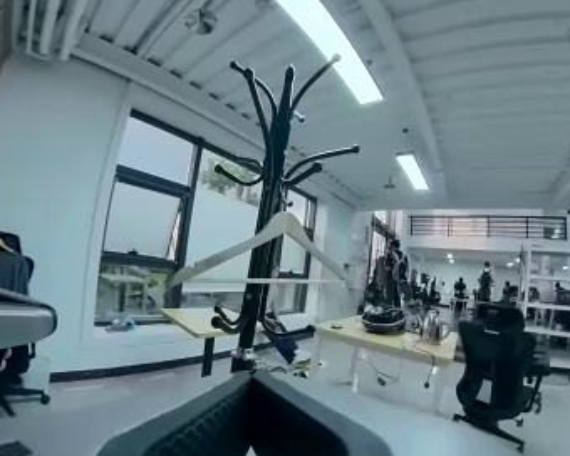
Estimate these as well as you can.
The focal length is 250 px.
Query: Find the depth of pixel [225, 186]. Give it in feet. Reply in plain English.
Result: 10.1 ft from the camera.
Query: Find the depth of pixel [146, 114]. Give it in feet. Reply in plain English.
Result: 7.2 ft from the camera.
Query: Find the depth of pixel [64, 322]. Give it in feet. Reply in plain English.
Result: 4.8 ft from the camera.
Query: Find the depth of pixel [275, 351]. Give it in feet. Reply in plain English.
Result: 10.4 ft from the camera.
